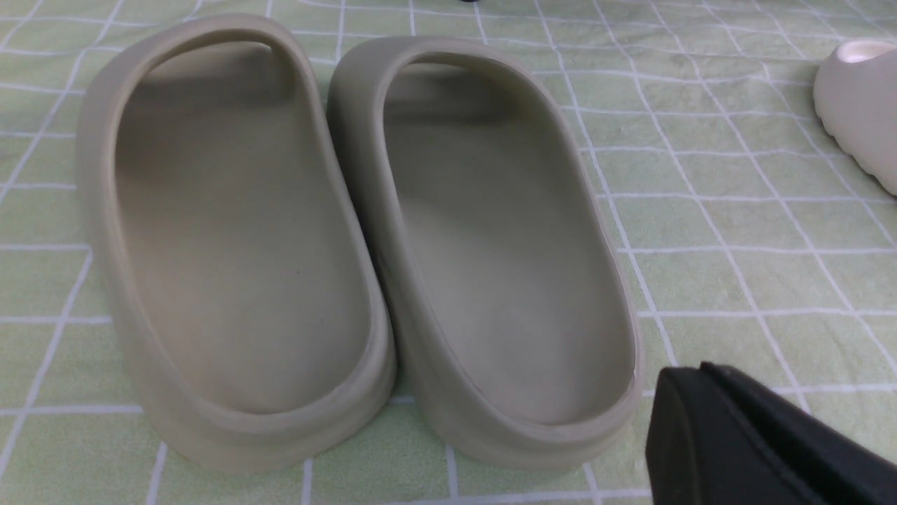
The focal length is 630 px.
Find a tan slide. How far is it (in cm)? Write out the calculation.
Position in the image: (505, 266)
Edges: (416, 36), (562, 467)
Span in the image = √((562 - 416)² + (467 - 36)²) = 455 px
Real span ≈ 17.2 cm
Distance from the camera = focal length · real span / span in the image = 630 · 17.2 / 455 = 23.8 cm
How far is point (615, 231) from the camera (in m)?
0.313
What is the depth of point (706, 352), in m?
0.265
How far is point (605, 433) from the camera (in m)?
0.207
